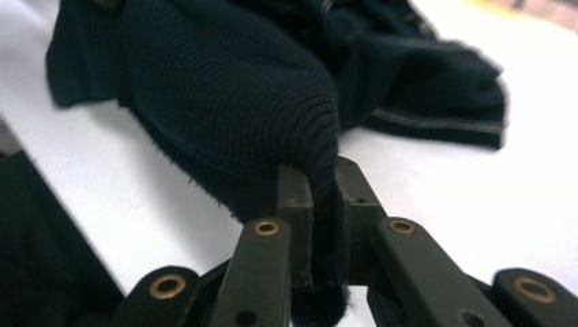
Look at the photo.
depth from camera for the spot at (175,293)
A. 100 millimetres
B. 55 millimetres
B

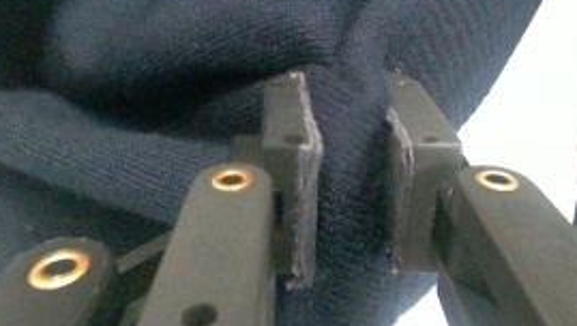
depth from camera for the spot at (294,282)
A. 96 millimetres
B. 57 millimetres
A

